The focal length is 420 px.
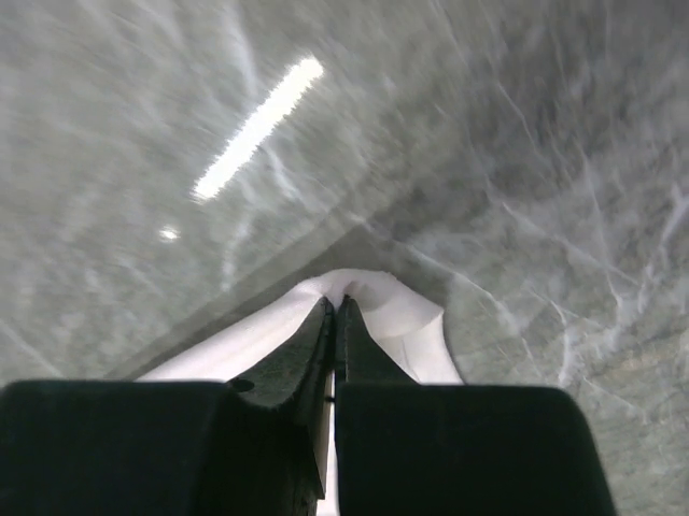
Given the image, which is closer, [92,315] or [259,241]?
[259,241]

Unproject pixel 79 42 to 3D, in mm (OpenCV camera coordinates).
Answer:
(-92, -72, 141)

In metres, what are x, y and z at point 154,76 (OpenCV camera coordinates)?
(-0.068, -0.061, 0.142)

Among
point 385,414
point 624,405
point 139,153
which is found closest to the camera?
point 385,414

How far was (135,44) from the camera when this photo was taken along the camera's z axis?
13.8 centimetres

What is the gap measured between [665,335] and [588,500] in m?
0.167

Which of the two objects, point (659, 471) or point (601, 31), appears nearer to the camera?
point (601, 31)

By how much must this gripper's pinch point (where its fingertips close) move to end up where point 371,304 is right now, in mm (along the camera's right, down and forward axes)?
(13, 2, 26)

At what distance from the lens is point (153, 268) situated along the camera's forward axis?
0.638 ft

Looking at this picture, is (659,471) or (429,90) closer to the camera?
(429,90)

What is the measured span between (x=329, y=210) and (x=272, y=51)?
0.185 ft

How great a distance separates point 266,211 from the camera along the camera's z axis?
0.539 ft

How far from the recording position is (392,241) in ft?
0.526

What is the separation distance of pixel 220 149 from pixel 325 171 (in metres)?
0.040

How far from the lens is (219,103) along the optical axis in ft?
0.469

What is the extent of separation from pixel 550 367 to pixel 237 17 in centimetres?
17.7

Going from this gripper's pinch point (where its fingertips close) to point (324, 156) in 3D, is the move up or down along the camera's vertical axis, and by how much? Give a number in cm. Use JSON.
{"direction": "up", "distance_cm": 5.3}

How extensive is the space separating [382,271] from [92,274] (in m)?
0.144

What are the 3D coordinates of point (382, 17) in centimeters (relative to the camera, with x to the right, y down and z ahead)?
(0.8, -6.7, 11.9)

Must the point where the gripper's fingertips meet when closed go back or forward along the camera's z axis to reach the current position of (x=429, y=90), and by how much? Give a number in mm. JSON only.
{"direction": "back", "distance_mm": 22}

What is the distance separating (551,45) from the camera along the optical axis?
4.50 inches

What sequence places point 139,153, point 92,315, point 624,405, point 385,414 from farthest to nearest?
1. point 92,315
2. point 624,405
3. point 139,153
4. point 385,414

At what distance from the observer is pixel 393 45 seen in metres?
0.122

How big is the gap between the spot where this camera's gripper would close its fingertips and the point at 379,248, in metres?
0.030

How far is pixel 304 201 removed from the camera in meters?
0.158

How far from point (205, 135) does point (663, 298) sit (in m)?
0.175

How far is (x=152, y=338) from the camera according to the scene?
0.225 metres
